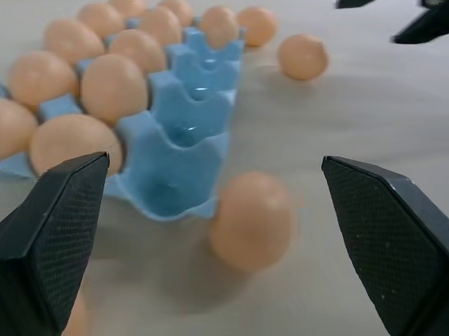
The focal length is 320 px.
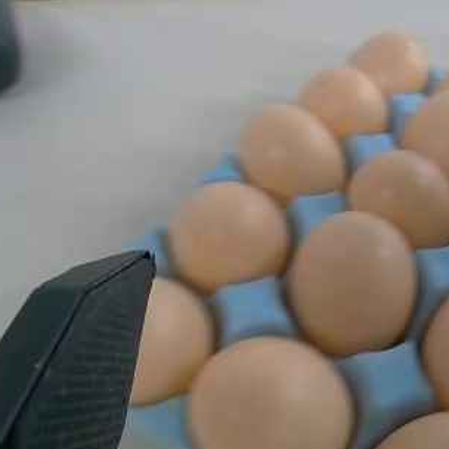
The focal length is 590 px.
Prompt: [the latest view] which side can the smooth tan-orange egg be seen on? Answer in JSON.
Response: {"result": "right"}

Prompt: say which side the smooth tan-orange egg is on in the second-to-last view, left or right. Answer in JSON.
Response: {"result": "right"}

